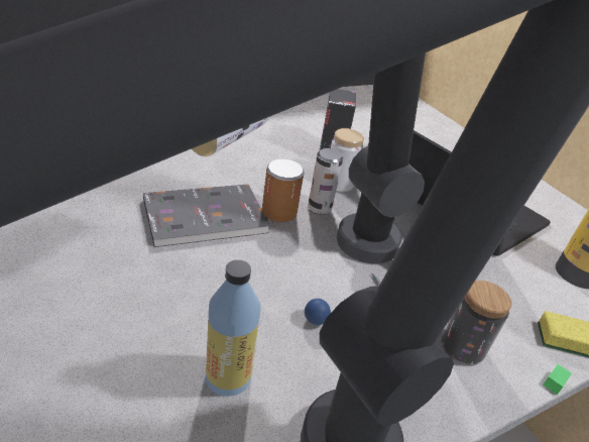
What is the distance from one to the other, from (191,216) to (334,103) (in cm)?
42.1

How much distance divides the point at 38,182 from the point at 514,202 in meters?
0.349

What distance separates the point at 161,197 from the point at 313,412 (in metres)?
0.543

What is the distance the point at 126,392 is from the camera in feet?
2.200

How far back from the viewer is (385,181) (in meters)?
0.844

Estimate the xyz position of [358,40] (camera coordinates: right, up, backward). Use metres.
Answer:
(0.032, 0.091, -0.251)

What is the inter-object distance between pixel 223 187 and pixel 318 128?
0.432 meters

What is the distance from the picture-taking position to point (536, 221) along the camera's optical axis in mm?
1126

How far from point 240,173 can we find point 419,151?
40.1 cm

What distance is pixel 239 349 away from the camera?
2.063 ft

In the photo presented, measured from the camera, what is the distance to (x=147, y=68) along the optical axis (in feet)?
0.720

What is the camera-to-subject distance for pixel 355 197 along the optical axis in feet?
3.699

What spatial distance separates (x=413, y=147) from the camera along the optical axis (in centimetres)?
101.8

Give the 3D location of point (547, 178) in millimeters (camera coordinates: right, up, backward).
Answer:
(665, 113, -1304)

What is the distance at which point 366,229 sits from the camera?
0.934 metres

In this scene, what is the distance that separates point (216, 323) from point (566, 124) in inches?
16.83

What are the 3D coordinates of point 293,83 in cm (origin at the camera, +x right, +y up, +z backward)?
(0.0, 6.9, -25.1)

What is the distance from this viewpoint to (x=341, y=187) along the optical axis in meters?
1.121
